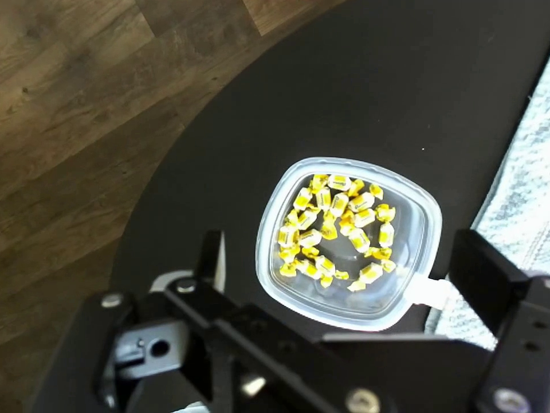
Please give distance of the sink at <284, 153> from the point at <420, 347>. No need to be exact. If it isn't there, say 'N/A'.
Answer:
N/A
Find the table. Give the pixel, then the depth in centimetres. If it isn't there, say 'N/A'.
Answer:
<190, 189>, 50 centimetres
